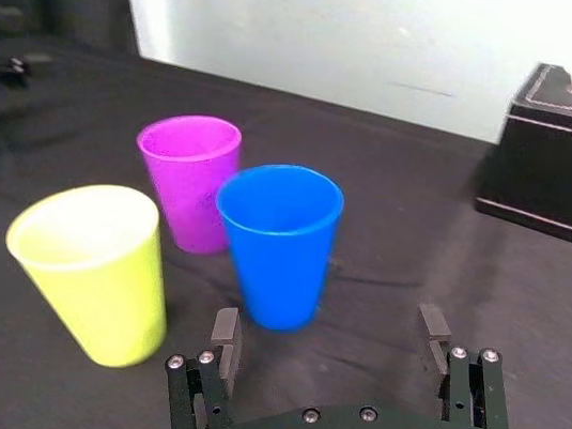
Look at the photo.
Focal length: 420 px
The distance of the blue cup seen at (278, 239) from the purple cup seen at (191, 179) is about 0.089 metres.
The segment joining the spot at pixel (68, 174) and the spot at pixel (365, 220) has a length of 0.272 metres.
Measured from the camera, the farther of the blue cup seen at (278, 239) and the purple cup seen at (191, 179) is the purple cup.
